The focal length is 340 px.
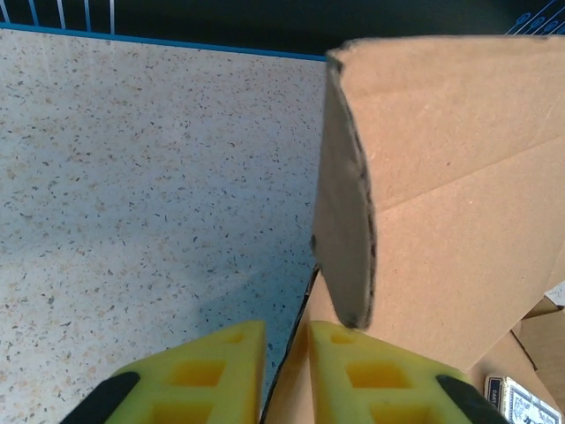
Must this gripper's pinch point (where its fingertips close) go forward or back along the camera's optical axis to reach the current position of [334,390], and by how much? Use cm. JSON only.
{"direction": "back", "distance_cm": 3.5}

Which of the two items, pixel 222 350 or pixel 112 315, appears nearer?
pixel 222 350

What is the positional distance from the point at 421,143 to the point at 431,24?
1.336 feet

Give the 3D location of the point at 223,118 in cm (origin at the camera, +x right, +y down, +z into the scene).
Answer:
(-5.1, -8.0, 29.8)

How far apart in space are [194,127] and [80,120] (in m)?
0.082

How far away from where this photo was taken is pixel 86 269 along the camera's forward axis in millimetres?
210

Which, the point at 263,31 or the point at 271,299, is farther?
the point at 263,31

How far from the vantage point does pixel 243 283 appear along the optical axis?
24.8cm

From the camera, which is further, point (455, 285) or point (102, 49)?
point (102, 49)

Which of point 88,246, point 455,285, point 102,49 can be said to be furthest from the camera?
point 102,49

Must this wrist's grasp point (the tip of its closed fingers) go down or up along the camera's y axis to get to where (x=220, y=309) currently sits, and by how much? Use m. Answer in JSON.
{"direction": "down", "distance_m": 0.032}

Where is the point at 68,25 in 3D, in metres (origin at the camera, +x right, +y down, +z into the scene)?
(-0.177, -0.154, 0.281)

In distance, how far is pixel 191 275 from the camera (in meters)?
0.235

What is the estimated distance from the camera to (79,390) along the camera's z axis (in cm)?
18.6

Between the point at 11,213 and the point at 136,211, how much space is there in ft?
0.232

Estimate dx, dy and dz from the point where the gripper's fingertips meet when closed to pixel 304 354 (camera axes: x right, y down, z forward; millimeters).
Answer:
(5, 5, 2)

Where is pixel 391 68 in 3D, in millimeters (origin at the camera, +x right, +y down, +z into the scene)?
(25, -33, 78)

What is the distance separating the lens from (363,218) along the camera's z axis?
0.068 meters

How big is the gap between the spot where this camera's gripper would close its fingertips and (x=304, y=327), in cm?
0.5

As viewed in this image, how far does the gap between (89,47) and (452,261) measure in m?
0.301

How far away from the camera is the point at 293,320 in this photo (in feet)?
0.826

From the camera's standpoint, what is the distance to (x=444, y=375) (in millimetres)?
62

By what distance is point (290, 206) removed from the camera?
0.953ft

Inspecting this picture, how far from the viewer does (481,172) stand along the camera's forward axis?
4.80 inches

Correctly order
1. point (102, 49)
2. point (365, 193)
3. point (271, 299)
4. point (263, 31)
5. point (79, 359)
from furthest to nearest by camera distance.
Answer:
point (263, 31) → point (102, 49) → point (271, 299) → point (79, 359) → point (365, 193)

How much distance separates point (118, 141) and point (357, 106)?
0.224m

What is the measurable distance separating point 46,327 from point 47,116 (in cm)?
14.3
